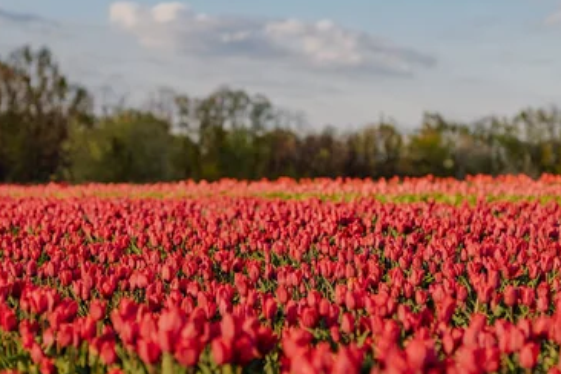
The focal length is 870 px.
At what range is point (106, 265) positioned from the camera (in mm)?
7274

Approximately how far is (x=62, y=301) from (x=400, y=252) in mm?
3547

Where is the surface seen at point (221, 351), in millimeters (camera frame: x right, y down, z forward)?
(-259, 720, 3821)

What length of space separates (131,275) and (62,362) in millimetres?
2405

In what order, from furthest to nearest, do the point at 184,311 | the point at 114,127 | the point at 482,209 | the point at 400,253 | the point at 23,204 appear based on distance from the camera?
1. the point at 114,127
2. the point at 23,204
3. the point at 482,209
4. the point at 400,253
5. the point at 184,311

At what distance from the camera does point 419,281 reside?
21.5 ft

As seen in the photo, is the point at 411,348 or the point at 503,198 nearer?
the point at 411,348

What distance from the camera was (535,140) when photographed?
2532 inches

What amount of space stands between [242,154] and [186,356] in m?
51.4

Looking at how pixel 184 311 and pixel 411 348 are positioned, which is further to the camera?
pixel 184 311

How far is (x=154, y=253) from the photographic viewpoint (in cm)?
711

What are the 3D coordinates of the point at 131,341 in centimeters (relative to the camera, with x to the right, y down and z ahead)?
(-72, 74, 418)

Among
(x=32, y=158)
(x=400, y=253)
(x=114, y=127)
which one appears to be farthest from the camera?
(x=32, y=158)

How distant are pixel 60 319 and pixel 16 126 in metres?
48.5

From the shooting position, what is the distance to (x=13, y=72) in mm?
51979

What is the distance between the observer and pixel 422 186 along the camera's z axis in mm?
17893

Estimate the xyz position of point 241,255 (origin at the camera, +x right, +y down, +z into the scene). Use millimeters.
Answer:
(-372, 646, 8271)

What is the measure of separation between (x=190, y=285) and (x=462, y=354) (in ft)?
7.71

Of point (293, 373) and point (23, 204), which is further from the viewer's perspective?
point (23, 204)

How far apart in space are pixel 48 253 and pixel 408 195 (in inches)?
405

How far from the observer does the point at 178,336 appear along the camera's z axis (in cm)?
393

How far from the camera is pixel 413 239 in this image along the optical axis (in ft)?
28.6

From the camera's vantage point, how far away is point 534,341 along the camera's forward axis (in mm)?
4465
